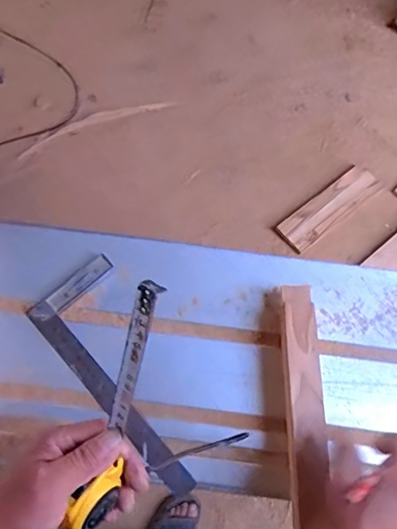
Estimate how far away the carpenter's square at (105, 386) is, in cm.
58.1
